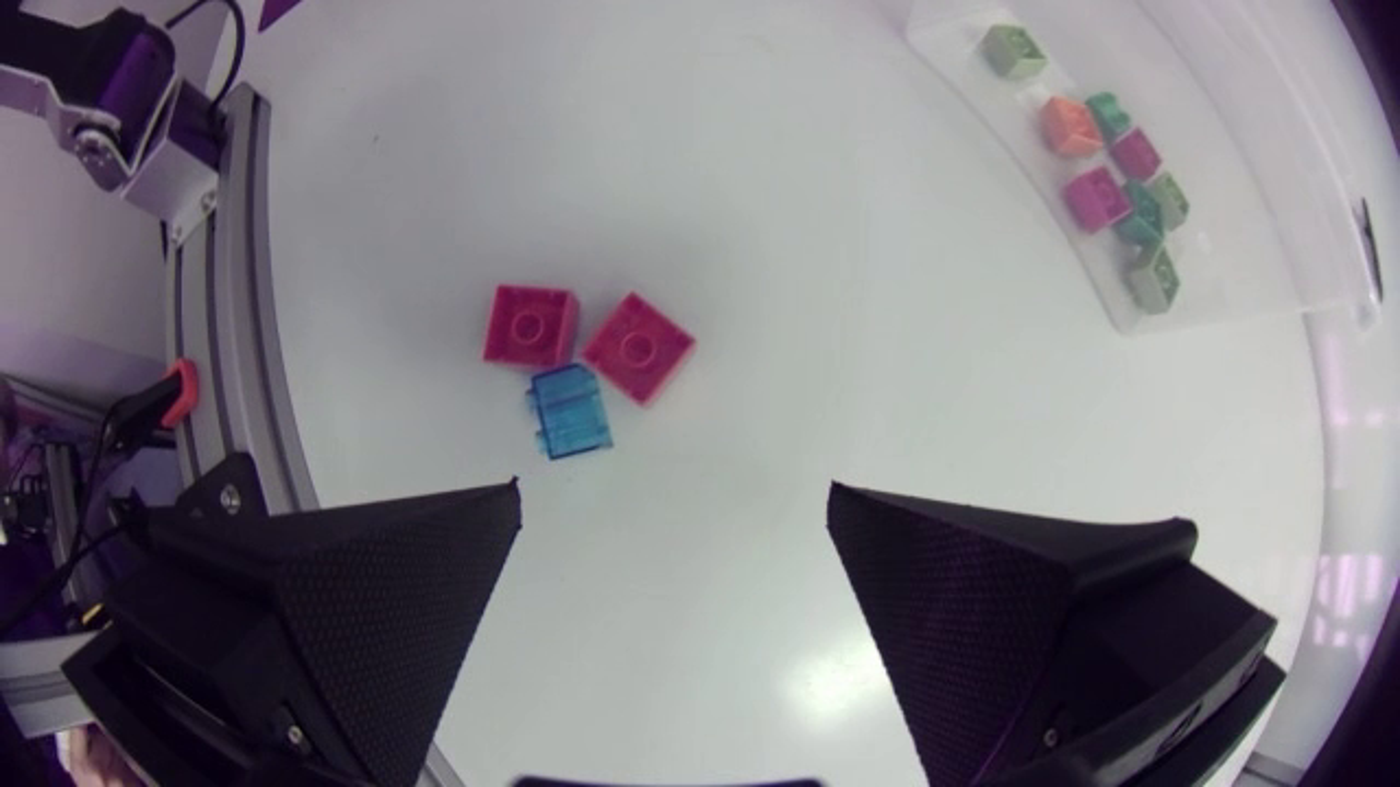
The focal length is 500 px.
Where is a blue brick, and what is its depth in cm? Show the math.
Location: (572, 412)
Edges: (560, 368), (578, 453)
Size in pixels = sqrt((578 - 560)**2 + (453 - 368)**2) = 87 px
Physical size ~ 3.2 cm
Depth = focal length * physical size / size in pixels = 500 * 3.2 / 87 = 18.4 cm
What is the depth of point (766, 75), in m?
0.228
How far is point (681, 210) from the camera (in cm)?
21.6
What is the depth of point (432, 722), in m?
0.060
